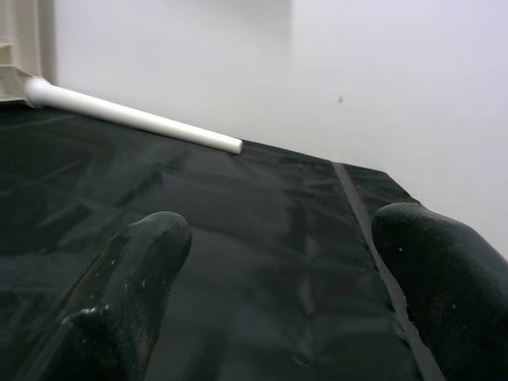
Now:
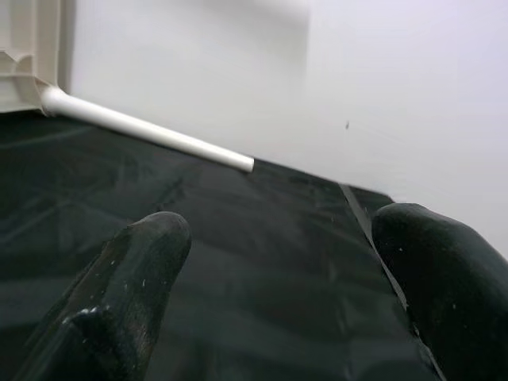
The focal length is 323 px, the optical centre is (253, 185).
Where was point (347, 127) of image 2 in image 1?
[339, 101]
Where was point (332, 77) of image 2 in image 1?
[318, 51]
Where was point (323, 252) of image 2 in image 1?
[303, 228]
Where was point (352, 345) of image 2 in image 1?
[319, 319]
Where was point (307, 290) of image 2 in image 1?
[279, 266]
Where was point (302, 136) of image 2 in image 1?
[291, 115]
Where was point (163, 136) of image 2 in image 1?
[149, 121]
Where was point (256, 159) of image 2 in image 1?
[245, 141]
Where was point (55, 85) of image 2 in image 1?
[39, 75]
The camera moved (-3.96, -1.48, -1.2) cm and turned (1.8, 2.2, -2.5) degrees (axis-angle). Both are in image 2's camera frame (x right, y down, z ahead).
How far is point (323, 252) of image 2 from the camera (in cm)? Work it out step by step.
In image 1: (303, 228)
Lens distortion: small
Corrected for the turn = (303, 228) rotated by (-1.8, -2.2, 2.5) degrees = (288, 240)
Parallax in x = 288 - 323 = -35 px
Pixels from centre = 288 - 253 = 35 px
Depth = (focal length · move right - pixels from centre · move ahead) / parallax = (323 · (-3.96) - 35 · (-1.2)) / (-35) = (-1279.08 - (-42)) / (-35) = -1237.08 / (-35) = 35.3 cm
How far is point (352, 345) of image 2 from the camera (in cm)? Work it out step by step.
In image 1: (319, 319)
Lens distortion: small
Corrected for the turn = (319, 319) rotated by (-1.8, -2.2, 2.5) degrees = (301, 333)
Parallax in x = 301 - 352 = -51 px
Pixels from centre = 301 - 253 = 48 px
Depth = (focal length · move right - pixels from centre · move ahead) / parallax = (323 · (-3.96) - 48 · (-1.2)) / (-51) = (-1279.08 - (-57.6)) / (-51) = -1221.48 / (-51) = 24.0 cm
